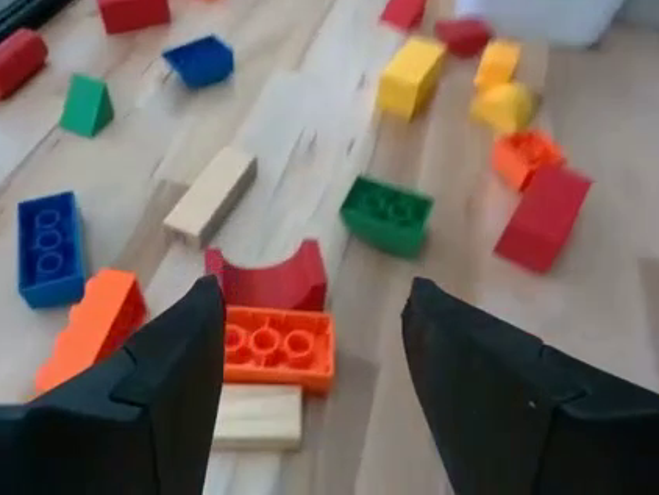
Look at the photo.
Nudging the orange oblong brick at (x=527, y=150) so it sits further from the image's vertical centre line means moving it which way, right or left?
A: left
B: right
Answer: B: right
If the picture loses rows of pixels from its bottom, does the orange block at (x=280, y=339) outlast the orange oblong brick at (x=527, y=150)?
A: yes
B: no
Answer: B: no
Assuming the lens faces south, is the orange oblong brick at (x=527, y=150) west or east of the orange block at (x=280, y=339)?
A: west
B: east
Answer: A: west
